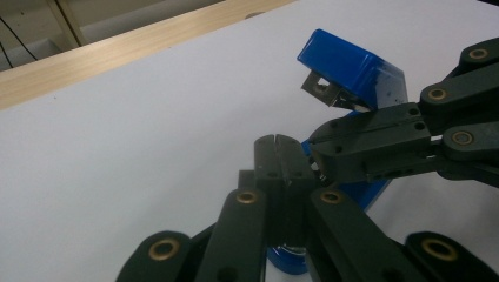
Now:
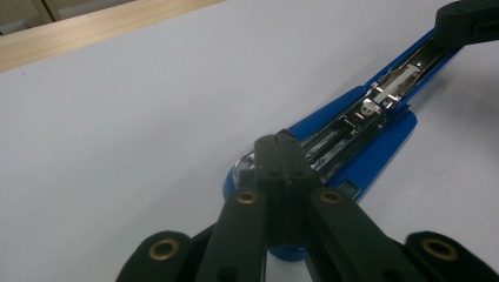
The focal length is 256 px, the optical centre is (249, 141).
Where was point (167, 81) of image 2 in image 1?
[182, 103]
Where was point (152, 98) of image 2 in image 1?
[168, 119]
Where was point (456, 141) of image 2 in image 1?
hidden
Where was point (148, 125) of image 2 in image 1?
[165, 144]
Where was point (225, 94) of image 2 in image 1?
[235, 114]
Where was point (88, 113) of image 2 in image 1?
[112, 134]
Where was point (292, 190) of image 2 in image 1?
on the gripper
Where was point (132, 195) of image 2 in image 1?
[151, 211]
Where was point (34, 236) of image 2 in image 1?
[67, 247]
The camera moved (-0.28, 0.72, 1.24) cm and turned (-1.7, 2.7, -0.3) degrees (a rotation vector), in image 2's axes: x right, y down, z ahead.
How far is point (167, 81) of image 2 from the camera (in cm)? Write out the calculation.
Same point in image 1: (182, 103)
Lens distortion: small
Without the rotation = (182, 103) rotated by (1.7, -2.7, 0.3) degrees = (169, 94)
Disparity in y = 94 - 81 = 13 px
Pixels from centre = 94 - 141 = -47 px
Depth = (focal length × move down - pixels from centre × move ahead) / disparity = (256 × 0.72 - (-47) × 1.24) / 13 = (184.32 - (-58.28)) / 13 = 242.6 / 13 = 18.7 cm
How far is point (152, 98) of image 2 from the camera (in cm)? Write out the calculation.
Same point in image 1: (168, 119)
Lens distortion: small
Without the rotation = (168, 119) rotated by (1.7, -2.7, 0.3) degrees = (154, 110)
Disparity in y = 110 - 98 = 12 px
Pixels from centre = 110 - 141 = -31 px
Depth = (focal length × move down - pixels from centre × move ahead) / disparity = (256 × 0.72 - (-31) × 1.24) / 12 = (184.32 - (-38.44)) / 12 = 222.76 / 12 = 18.6 cm
